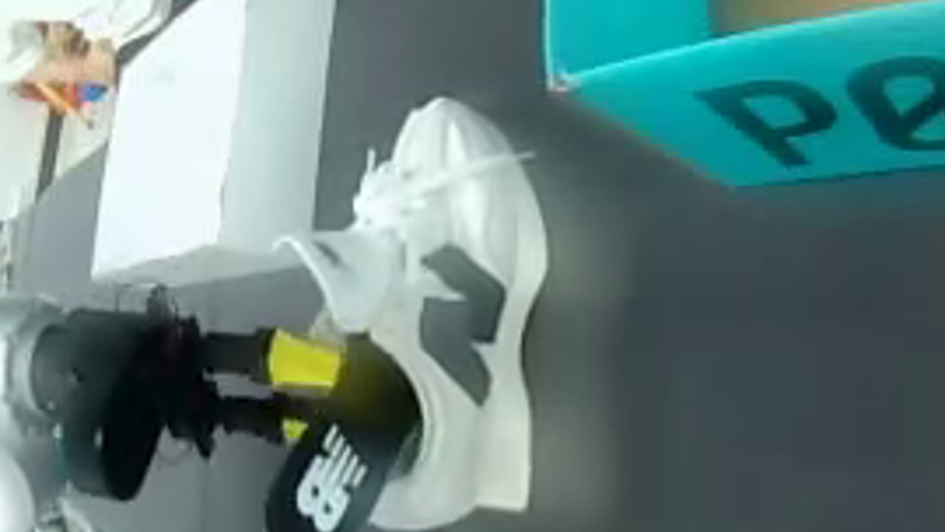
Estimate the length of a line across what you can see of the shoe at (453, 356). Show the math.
True span ≈ 24.2 cm
Endpoints: (390, 155), (502, 509)
Span in pixels = √((502 − 390)² + (509 − 155)²) = 371 px
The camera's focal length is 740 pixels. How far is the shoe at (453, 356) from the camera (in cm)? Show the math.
Depth = focal length × true span ÷ span in pixels = 740 × 24.2 ÷ 371 = 48.3 cm
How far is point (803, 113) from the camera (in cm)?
26.5
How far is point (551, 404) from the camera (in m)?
0.462
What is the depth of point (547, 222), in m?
0.478
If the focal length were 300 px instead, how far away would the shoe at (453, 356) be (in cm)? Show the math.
Depth = focal length × true span ÷ span in pixels = 300 × 24.2 ÷ 371 = 19.6 cm
